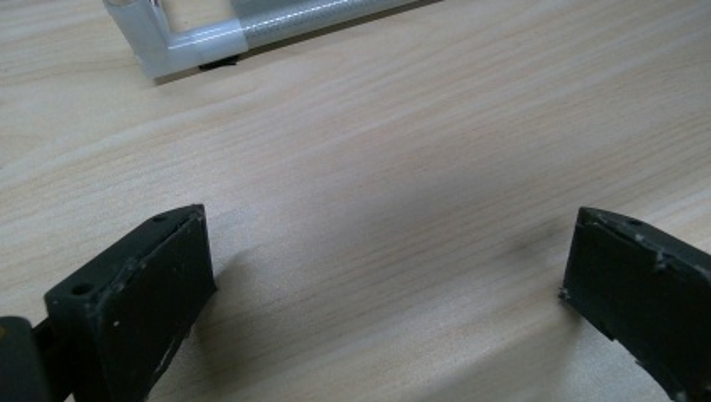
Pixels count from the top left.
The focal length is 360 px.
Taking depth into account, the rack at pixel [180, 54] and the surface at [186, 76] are 1.0 centimetres apart.
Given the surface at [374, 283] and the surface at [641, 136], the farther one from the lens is the surface at [641, 136].
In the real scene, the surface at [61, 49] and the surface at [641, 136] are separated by 21.1 centimetres, point to point.
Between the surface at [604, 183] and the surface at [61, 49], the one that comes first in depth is the surface at [604, 183].
